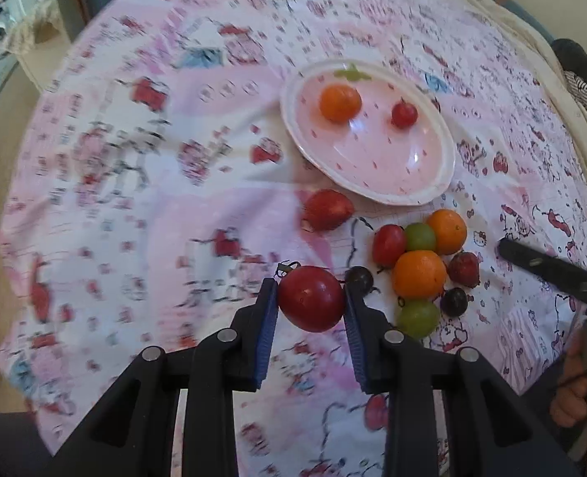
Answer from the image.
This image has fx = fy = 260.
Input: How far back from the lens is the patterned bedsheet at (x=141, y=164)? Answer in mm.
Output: The estimated depth of the patterned bedsheet at (x=141, y=164) from the camera is 192 mm.
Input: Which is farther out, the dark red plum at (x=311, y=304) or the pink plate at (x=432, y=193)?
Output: Of the pair the dark red plum at (x=311, y=304) and the pink plate at (x=432, y=193), the one farther out is the pink plate.
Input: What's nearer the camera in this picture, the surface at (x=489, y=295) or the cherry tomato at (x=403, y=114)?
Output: Looking at the surface at (x=489, y=295) and the cherry tomato at (x=403, y=114), the camera sits closer to the surface at (x=489, y=295).
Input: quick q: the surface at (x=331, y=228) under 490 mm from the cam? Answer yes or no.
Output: yes
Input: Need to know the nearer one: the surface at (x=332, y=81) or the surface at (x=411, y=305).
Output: Between the surface at (x=411, y=305) and the surface at (x=332, y=81), the nearer to the camera turns out to be the surface at (x=411, y=305).
